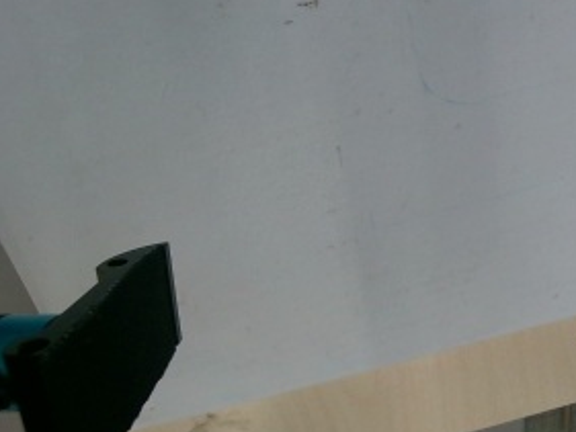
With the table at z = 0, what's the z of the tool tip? 0.215 m
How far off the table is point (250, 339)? 0.015 m
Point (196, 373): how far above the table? 0.015 m
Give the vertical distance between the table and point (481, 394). 0.000 m
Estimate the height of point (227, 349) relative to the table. 0.015 m
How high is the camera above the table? 0.316 m
